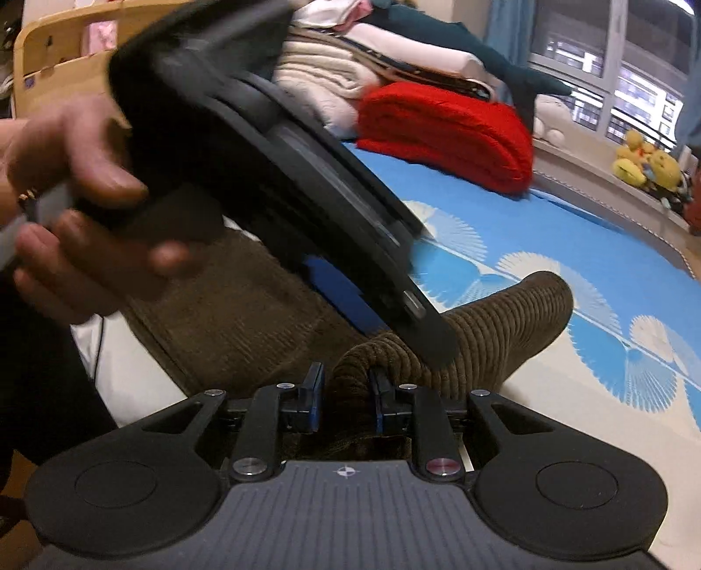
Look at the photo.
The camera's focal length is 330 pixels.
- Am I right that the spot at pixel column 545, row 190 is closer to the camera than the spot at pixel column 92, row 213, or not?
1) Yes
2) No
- 2
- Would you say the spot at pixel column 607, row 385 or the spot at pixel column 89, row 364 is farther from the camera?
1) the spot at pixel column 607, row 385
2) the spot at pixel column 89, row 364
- 1
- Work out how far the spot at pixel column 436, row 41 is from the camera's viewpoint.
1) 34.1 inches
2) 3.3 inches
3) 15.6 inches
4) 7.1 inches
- 1
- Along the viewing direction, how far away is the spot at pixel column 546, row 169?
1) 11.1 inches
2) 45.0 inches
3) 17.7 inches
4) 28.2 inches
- 2
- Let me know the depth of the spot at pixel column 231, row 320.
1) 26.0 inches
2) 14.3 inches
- 2
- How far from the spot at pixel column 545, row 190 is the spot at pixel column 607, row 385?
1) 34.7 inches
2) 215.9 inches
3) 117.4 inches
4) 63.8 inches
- 1
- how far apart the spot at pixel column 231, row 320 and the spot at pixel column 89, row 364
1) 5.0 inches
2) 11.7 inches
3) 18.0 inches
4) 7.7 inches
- 4
